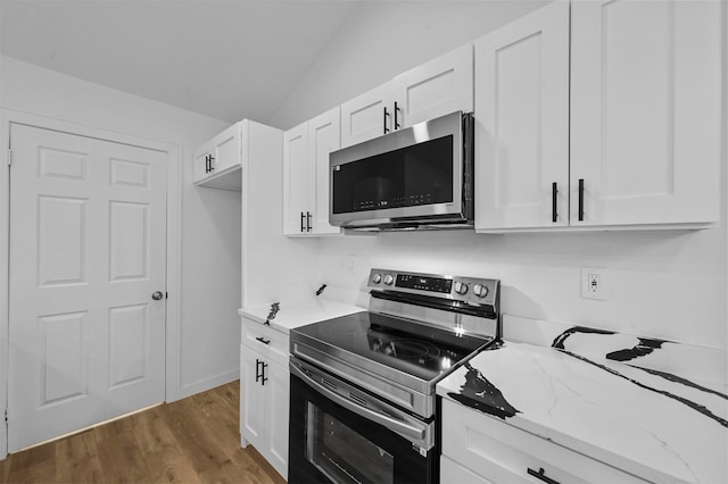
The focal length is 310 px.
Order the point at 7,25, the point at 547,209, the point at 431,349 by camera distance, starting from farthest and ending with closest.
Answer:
the point at 7,25 → the point at 431,349 → the point at 547,209

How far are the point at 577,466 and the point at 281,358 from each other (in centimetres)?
129

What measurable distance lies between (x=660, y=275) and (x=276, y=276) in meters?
1.99

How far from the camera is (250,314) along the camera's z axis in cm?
185

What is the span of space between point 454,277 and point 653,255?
29.4 inches

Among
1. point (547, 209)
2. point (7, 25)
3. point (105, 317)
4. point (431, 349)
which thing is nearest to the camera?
point (547, 209)

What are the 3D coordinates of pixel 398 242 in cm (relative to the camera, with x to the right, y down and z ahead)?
(21, 0, 190)

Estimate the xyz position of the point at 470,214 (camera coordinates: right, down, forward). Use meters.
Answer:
(0.42, -0.11, 1.22)

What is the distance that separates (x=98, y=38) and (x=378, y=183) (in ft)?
6.80

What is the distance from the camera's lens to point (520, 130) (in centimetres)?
111

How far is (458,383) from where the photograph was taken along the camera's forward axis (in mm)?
966

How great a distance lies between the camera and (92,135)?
7.13 ft

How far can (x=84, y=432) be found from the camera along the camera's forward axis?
2158 mm

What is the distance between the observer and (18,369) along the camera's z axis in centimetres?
196

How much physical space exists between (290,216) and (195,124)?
4.55 ft

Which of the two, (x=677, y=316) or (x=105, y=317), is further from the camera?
(x=105, y=317)

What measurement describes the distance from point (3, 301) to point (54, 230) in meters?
0.50

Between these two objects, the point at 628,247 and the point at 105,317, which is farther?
the point at 105,317

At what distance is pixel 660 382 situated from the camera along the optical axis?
979 mm

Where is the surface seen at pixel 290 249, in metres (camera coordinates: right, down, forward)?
(-0.54, 0.05, 2.25)

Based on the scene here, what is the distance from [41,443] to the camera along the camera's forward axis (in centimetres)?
202

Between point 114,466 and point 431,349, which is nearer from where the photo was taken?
point 431,349

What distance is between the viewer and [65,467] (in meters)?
1.82
